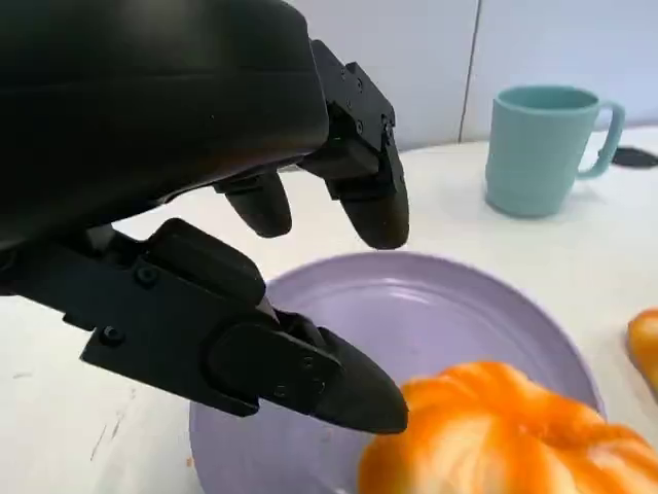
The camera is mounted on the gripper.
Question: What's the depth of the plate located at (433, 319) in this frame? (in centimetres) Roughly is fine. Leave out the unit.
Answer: 27

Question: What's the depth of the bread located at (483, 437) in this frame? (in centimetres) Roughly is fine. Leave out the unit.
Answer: 14

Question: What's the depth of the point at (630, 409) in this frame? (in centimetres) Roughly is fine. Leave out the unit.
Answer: 21

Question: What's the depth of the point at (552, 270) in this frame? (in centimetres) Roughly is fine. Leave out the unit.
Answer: 31

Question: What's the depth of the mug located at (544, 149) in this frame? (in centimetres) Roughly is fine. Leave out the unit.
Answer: 33

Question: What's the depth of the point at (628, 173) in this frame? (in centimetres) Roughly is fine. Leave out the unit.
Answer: 43

